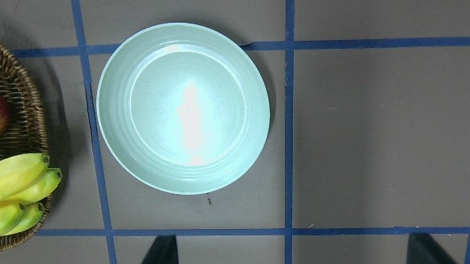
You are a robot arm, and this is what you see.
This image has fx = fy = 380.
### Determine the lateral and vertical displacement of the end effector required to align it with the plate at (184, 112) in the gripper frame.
11.2 centimeters to the left, 2.0 centimeters up

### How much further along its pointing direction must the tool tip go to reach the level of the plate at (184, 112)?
Around 29.9 centimeters

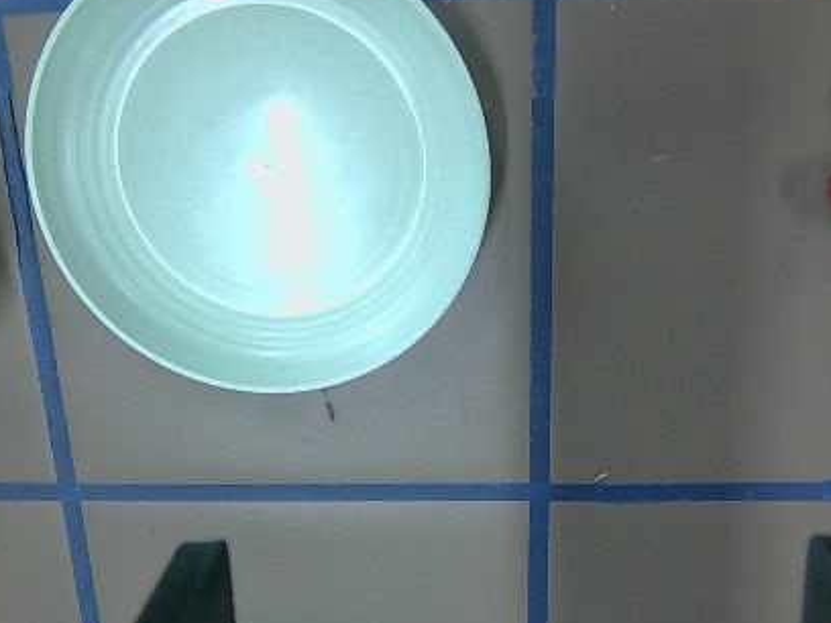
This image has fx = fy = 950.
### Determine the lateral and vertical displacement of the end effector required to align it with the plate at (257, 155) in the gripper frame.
10.1 centimeters to the left, 5.8 centimeters up

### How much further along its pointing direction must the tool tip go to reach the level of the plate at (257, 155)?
Around 27.2 centimeters

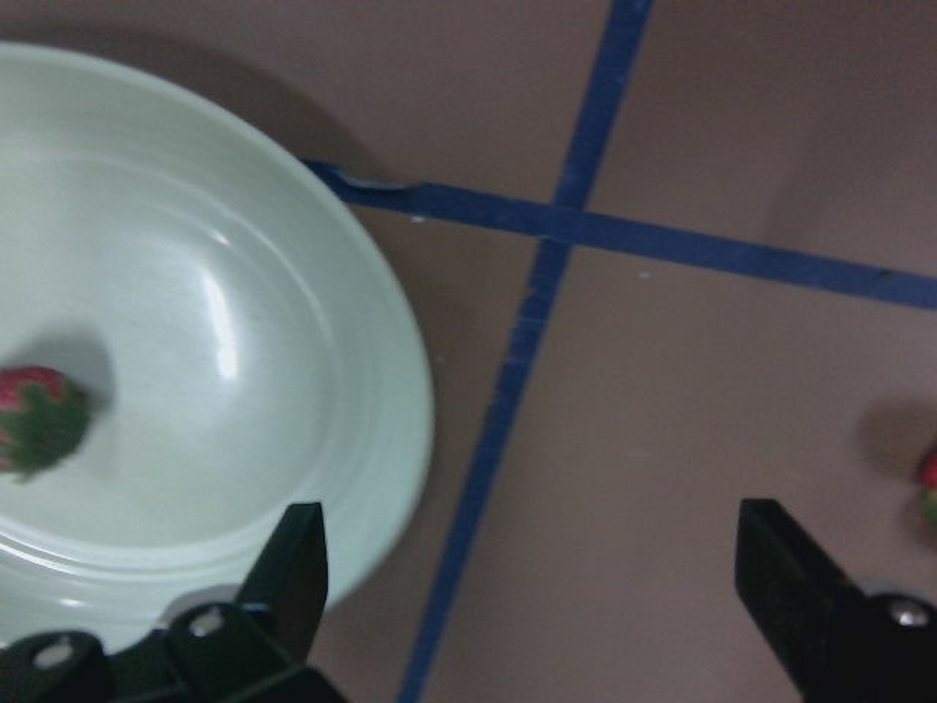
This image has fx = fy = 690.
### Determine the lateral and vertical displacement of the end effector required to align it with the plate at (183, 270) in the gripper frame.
9.3 centimeters to the left, 5.3 centimeters up

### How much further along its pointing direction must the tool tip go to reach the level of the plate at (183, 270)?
Around 3.7 centimeters

